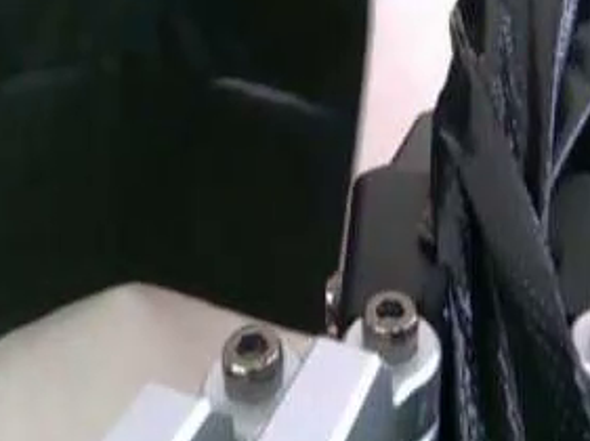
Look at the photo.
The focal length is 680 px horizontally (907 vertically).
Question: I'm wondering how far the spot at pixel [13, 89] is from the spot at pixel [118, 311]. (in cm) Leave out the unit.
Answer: 14.0

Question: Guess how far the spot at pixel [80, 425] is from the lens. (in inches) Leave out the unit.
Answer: 19.3

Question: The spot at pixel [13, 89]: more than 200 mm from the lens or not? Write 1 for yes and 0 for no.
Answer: 1

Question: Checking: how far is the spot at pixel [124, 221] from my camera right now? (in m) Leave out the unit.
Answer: 0.445

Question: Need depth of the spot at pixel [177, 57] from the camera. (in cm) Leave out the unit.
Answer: 40.8

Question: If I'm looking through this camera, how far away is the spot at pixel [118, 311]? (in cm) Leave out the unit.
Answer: 47.3

